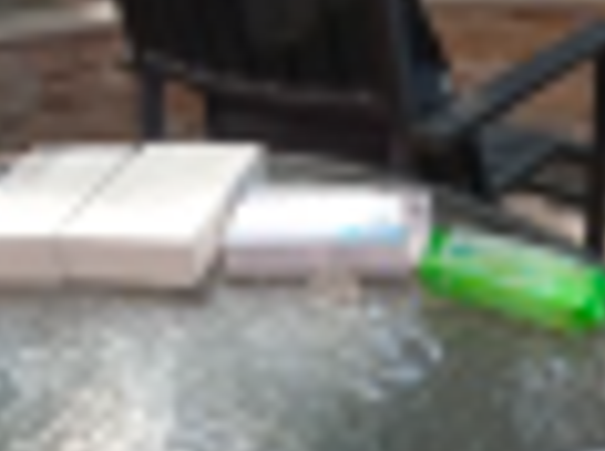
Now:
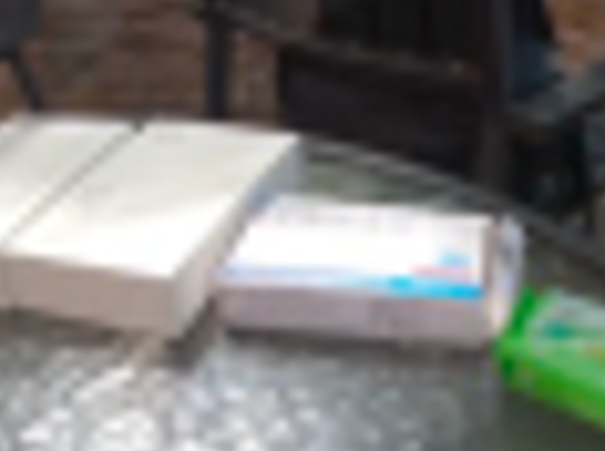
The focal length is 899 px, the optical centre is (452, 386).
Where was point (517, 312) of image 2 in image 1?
[431, 245]
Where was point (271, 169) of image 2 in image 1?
[246, 167]
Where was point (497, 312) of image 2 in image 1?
[416, 248]
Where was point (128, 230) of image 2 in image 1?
[152, 213]
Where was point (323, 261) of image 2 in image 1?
[293, 225]
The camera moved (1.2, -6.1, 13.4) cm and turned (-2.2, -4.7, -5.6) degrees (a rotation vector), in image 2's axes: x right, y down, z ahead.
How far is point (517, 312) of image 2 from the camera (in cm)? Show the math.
Match in image 1: (431, 245)
Lens distortion: small
With the camera's turn undone = (431, 245) rotated by (2.2, 4.7, 5.6) degrees = (521, 211)
Disparity in y = 211 - 312 = -101 px
Pixels from centre = 211 - 386 = -175 px
Depth = (focal length * move down - pixels from centre * move ahead) / disparity = (899 * (-6.1) - (-175) * 13.4) / (-101) = (-5483.9 - (-2345)) / (-101) = -3138.9 / (-101) = 31.1 cm
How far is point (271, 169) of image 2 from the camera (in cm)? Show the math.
Match in image 1: (246, 167)
Lens distortion: too large to triangulate
Estimated depth ~ 36.9 cm
